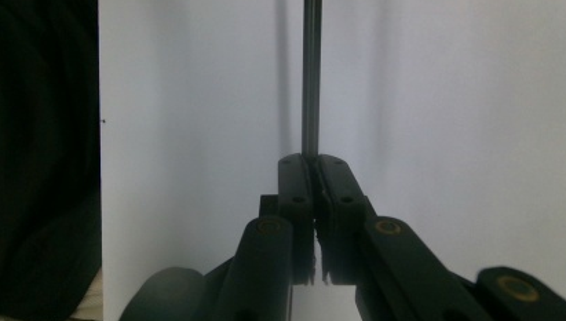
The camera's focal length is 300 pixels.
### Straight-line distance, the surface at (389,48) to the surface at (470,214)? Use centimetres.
9.1cm

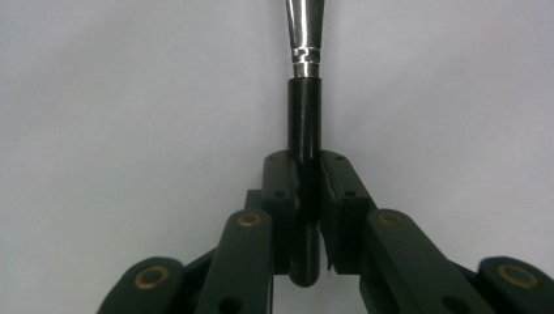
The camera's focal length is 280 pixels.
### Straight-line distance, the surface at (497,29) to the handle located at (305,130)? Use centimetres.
10.1cm

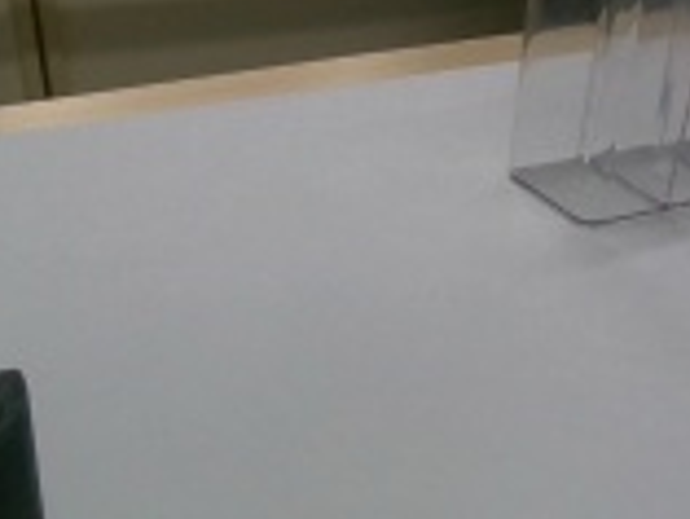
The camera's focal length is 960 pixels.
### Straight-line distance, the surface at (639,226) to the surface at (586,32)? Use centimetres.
7.9cm

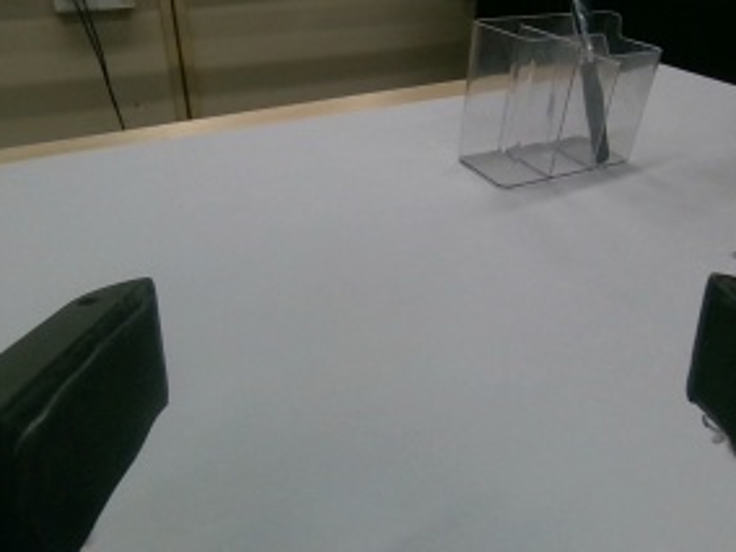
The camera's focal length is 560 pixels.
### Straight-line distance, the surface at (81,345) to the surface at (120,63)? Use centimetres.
149.8cm

